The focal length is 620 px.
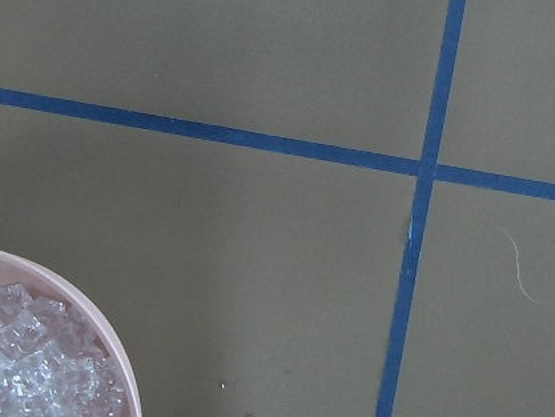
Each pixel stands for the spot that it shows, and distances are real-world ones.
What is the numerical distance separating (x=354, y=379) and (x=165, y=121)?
200 mm

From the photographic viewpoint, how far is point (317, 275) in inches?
15.35

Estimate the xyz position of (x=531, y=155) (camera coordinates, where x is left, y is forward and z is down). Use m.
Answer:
(-0.157, 0.391, -0.033)

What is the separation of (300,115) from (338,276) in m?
0.10

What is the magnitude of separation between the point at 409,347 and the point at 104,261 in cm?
19.8

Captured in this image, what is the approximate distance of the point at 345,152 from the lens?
38.8cm

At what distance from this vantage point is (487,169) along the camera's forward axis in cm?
39.1

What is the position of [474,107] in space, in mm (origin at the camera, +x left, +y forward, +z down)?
(-122, 389, -63)

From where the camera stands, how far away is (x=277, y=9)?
0.38m

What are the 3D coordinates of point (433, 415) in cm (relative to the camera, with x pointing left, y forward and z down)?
(-9.6, 39.5, 12.8)

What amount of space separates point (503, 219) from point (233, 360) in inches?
7.47

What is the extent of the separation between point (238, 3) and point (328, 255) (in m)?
0.17

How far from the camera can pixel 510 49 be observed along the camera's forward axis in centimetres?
38.9

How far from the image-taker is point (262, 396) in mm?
391

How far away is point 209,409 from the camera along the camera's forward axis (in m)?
0.39

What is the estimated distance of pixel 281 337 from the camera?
39.1 cm

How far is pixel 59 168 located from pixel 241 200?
11.8cm

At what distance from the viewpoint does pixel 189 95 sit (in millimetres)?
384
